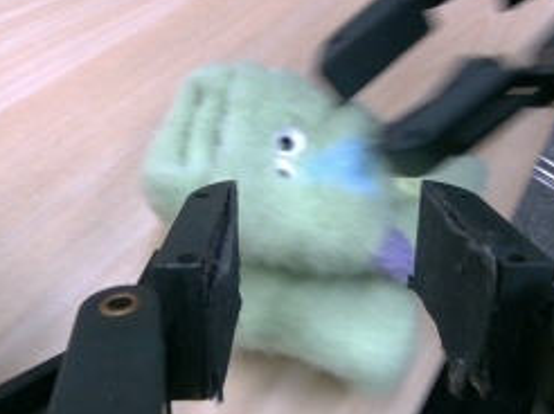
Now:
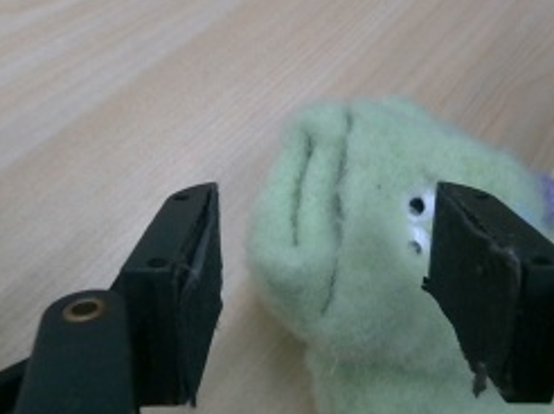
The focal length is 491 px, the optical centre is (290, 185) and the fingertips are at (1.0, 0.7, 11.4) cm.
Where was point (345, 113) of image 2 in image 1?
[229, 71]
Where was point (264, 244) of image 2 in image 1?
[153, 163]
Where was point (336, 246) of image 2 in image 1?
[210, 163]
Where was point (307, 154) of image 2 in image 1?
[196, 103]
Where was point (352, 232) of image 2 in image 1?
[227, 156]
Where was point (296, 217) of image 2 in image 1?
[183, 149]
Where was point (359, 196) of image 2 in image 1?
[234, 129]
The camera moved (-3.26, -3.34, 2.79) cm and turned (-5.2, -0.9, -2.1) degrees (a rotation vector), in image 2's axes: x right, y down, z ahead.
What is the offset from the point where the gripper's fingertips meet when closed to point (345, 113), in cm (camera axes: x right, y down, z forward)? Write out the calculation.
Same point in image 1: (229, 71)
Lens distortion: small
Without the rotation = (229, 71) rotated by (5.2, 0.9, 2.1) degrees = (240, 21)
Shift in x = 240 - 345 = -105 px
Pixels from centre = 240 - 290 = -50 px
Depth = (focal length * move right - pixels from centre * move ahead) / shift = (491 * (-3.26) - (-50) * 2.79) / (-105) = (-1600.66 - (-139.5)) / (-105) = -1461.16 / (-105) = 13.9 cm
Right of the camera = (x - centre x) * depth / focal length = (345 - 290) * 13.9 / 491 = 1.6 cm
Down from the camera = (y - centre y) * depth / focal length = (113 - 185) * 13.9 / 491 = -2.0 cm
From the fingertips = (right, down, depth) - fingertips = (1.6, -2.0, 13.9) - (1.0, 0.7, 11.4) = (0.6, -2.7, 2.5) cm
Would the fingertips close on that exact spot? no
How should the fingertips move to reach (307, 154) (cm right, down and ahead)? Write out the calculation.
Same point in image 1: (196, 103)
Lens distortion: small
Without the rotation = (196, 103) rotated by (5.2, 0.9, 2.1) degrees = (206, 53)
Shift in x = 206 - 307 = -101 px
Pixels from centre = 206 - 290 = -84 px
Depth = (focal length * move right - pixels from centre * move ahead) / shift = (491 * (-3.26) - (-84) * 2.79) / (-101) = (-1600.66 - (-234.36)) / (-101) = -1366.3 / (-101) = 13.5 cm
Right of the camera = (x - centre x) * depth / focal length = (307 - 290) * 13.5 / 491 = 0.5 cm
Down from the camera = (y - centre y) * depth / focal length = (154 - 185) * 13.5 / 491 = -0.9 cm
From the fingertips = (right, down, depth) - fingertips = (0.5, -0.9, 13.5) - (1.0, 0.7, 11.4) = (-0.5, -1.6, 2.1) cm
Would the fingertips close on that exact spot? no
